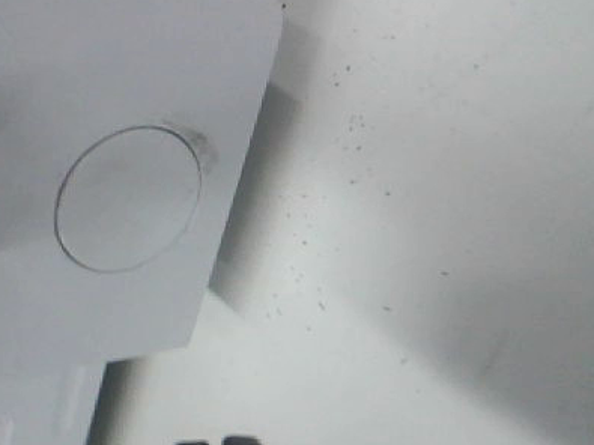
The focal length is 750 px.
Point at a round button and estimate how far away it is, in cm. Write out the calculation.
Location: (131, 191)
Endpoints: (71, 256), (184, 143)
Span in pixels = sqrt((184 - 71)^2 + (256 - 143)^2) = 160 px
Physical span ≈ 3.4 cm
Depth = focal length * physical span / span in pixels = 750 * 3.4 / 160 = 15.9 cm
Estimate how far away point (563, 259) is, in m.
0.13
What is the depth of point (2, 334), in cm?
16.4
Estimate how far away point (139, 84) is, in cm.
14.7
